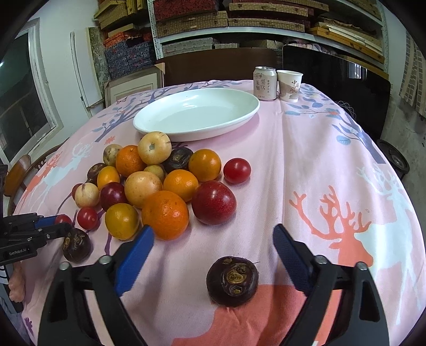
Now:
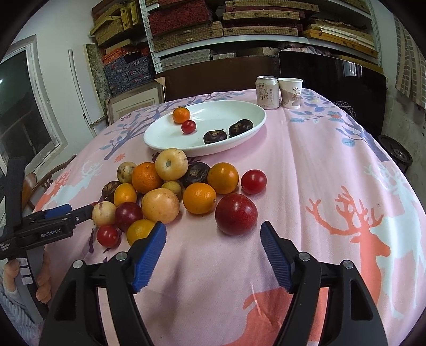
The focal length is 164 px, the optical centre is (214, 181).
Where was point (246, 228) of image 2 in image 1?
[222, 218]
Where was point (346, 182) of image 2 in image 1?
[337, 180]
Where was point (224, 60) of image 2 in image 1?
[226, 49]
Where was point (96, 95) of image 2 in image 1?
[95, 78]
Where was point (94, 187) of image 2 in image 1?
[82, 169]
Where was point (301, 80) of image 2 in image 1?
[301, 74]
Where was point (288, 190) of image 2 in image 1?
[273, 183]
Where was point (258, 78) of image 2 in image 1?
[256, 68]
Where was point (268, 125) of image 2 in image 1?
[261, 115]
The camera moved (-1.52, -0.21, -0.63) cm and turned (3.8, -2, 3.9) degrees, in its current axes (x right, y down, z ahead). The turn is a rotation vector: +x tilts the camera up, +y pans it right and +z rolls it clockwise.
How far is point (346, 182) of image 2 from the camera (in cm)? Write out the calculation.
Same point in image 1: (337, 180)
Lens distortion: too large to triangulate
Depth: about 16.6 cm
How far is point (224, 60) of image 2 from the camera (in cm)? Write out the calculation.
Same point in image 1: (226, 49)
Lens distortion: too large to triangulate
Depth: about 92.6 cm
